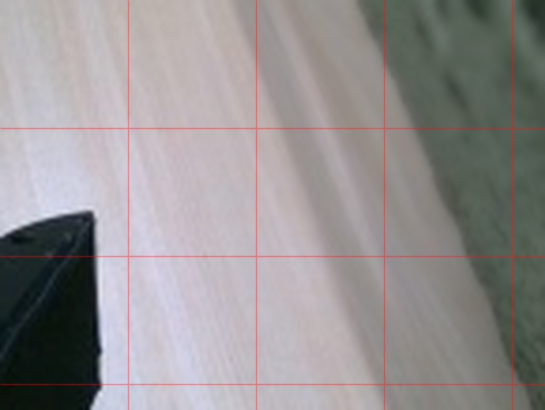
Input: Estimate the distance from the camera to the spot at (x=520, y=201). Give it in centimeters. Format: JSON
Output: {"value_cm": 25}
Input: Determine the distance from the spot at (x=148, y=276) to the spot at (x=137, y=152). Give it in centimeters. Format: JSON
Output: {"value_cm": 5}
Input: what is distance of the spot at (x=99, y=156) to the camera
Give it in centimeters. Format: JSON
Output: {"value_cm": 30}
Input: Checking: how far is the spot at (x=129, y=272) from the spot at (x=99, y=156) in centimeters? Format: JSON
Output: {"value_cm": 5}
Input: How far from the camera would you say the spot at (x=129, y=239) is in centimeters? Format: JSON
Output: {"value_cm": 28}
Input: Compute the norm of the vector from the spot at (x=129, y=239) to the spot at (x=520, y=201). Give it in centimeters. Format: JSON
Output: {"value_cm": 13}
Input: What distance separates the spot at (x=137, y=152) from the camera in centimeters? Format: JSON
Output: {"value_cm": 29}
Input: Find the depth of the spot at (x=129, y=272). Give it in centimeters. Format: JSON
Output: {"value_cm": 28}
